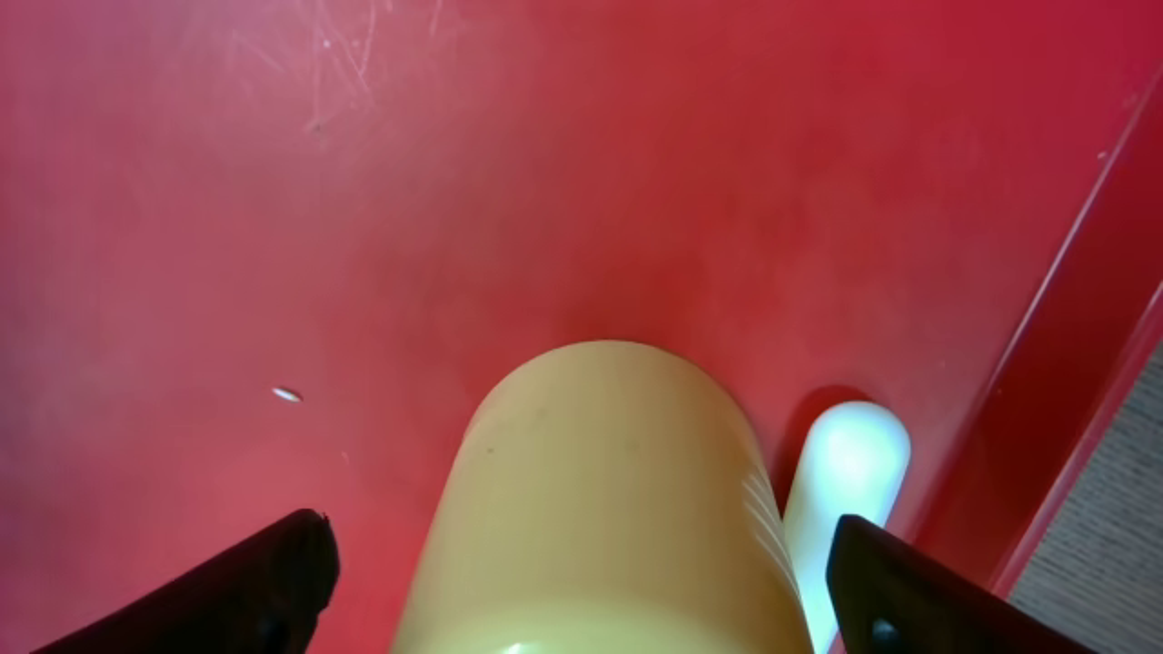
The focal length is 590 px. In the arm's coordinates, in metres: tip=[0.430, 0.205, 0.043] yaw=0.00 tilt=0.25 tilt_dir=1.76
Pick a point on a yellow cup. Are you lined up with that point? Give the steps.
Yellow cup: at (604, 547)
Where the gripper would land: (574, 541)
Error right in the picture: about 0.005 m
Error up in the picture: about 0.009 m
Picture right, in the arm's axes = (cos(yaw), sin(yaw)) = (cos(0.00), sin(0.00)) = (1.000, 0.000)
Picture up, in the arm's axes = (-sin(yaw), cos(yaw)) = (0.000, 1.000)
Move = error right * picture right + error up * picture up = 0.005 * (1.000, 0.000) + 0.009 * (0.000, 1.000) = (0.005, 0.009) m
New position = tip + move = (0.430, 0.205) + (0.005, 0.009) = (0.435, 0.214) m
Distance to move = sqrt(0.005^2 + 0.009^2) = 0.010 m
Lined up (within 0.02 m)? 0.010 < 0.02, so yes
